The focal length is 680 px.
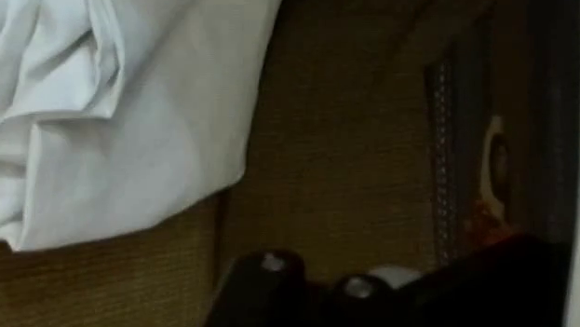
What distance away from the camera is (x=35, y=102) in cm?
27.2

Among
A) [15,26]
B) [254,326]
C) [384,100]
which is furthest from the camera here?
[384,100]

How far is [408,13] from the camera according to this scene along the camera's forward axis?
426 mm

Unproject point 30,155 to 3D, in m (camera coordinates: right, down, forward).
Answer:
(-0.092, -0.003, 0.271)

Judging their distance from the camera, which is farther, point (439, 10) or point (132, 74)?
point (439, 10)

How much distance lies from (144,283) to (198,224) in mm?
51

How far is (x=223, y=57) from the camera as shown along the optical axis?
0.368m

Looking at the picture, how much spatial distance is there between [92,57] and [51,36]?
0.018 m

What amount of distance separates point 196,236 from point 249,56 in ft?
0.347

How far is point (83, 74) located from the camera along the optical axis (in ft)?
0.942

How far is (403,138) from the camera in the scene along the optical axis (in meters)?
0.409

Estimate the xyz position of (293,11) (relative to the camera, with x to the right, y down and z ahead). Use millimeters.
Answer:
(3, -95, 433)

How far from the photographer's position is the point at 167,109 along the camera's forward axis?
33.7 centimetres

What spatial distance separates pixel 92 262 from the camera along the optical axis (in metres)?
0.335

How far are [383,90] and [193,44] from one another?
123 mm

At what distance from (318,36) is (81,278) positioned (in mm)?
194

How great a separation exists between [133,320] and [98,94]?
12.5 centimetres

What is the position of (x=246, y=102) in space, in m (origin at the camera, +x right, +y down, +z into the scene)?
(-0.023, -0.034, 0.398)

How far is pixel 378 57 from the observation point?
41.5 centimetres

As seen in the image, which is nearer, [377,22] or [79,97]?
[79,97]

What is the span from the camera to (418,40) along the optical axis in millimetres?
417

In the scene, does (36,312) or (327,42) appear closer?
(36,312)

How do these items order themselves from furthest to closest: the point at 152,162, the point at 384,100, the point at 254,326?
the point at 384,100
the point at 152,162
the point at 254,326
